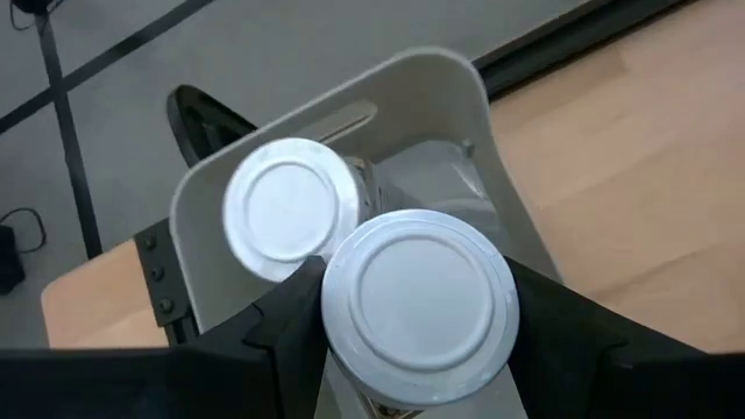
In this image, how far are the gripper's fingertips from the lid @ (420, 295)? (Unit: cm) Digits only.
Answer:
3.0
